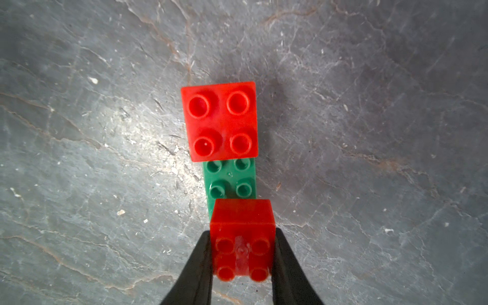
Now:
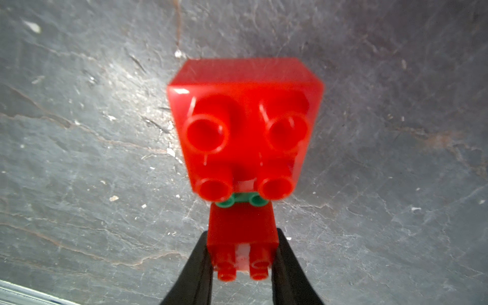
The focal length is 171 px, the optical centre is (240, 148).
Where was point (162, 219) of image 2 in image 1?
[160, 235]
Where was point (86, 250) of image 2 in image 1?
[83, 269]
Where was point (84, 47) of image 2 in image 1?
[124, 93]
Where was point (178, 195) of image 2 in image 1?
[176, 210]
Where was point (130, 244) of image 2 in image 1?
[126, 262]
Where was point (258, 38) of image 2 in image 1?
hidden
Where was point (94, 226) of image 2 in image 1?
[98, 241]
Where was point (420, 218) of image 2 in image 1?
[396, 240]
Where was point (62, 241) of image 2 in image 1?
[64, 257]
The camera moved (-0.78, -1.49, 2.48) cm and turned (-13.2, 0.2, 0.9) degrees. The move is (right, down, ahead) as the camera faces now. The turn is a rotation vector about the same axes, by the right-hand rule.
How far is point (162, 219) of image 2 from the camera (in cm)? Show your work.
Same point in image 1: (160, 235)
Lens distortion: small, but non-square pixels can throw off triangulation
Depth by eye ≈ 12.4 cm
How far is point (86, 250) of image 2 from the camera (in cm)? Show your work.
Same point in image 1: (83, 269)
Lens distortion: small, but non-square pixels can throw off triangulation
Depth by eye ≈ 13.9 cm
